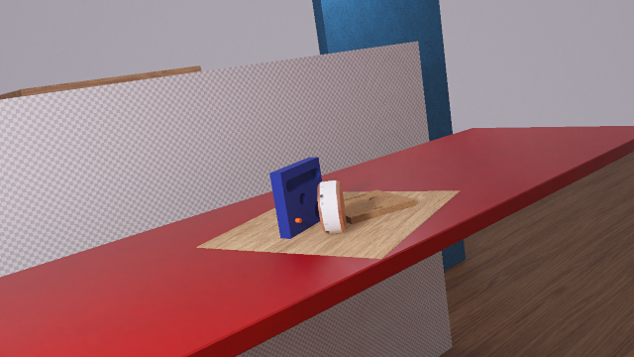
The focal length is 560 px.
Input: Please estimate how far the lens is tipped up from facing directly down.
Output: 79°
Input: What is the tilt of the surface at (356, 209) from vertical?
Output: 90°
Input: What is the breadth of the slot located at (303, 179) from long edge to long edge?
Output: 21 mm
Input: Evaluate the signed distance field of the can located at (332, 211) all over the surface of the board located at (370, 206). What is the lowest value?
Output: 11 mm
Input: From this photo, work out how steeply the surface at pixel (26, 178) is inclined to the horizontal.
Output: 90°
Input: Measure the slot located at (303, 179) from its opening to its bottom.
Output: 13 mm
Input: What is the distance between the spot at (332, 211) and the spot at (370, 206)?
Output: 146 mm
